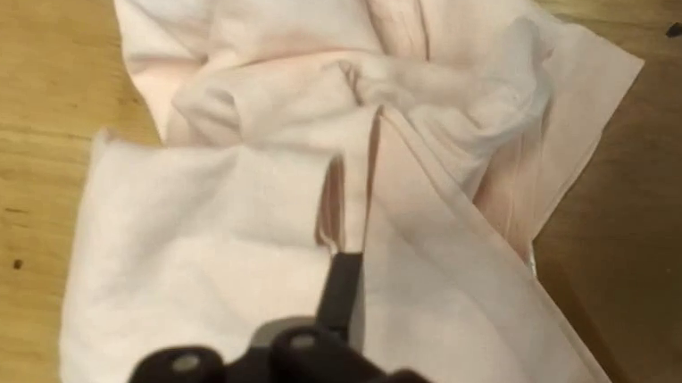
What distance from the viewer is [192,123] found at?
0.256 metres

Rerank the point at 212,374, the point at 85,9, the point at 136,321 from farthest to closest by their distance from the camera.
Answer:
the point at 85,9 > the point at 136,321 > the point at 212,374

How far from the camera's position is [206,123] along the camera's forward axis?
0.808 ft

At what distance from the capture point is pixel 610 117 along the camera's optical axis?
0.225m

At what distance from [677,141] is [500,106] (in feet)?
0.305

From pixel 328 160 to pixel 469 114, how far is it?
0.142ft

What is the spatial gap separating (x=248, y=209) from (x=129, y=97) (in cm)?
12.9

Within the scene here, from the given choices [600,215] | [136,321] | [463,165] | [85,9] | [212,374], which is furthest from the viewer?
[85,9]

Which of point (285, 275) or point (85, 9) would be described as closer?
point (285, 275)

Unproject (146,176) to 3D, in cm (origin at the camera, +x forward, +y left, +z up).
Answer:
(19.2, 5.4, 0.4)

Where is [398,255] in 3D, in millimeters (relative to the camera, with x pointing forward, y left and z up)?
(208, -19, -20)

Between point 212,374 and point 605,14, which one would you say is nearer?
point 212,374

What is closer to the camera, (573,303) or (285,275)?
(285,275)

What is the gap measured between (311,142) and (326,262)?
36mm

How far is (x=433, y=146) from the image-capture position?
0.631 feet

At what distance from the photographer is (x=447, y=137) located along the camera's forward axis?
19.0cm

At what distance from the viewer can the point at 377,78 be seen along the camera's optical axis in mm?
219

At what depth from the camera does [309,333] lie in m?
0.118

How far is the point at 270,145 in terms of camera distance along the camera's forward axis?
0.187m

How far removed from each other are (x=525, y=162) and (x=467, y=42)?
0.165ft

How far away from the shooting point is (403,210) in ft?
0.652

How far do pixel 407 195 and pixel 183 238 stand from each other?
0.069 metres

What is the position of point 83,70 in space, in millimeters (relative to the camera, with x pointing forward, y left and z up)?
(300, 111, 53)
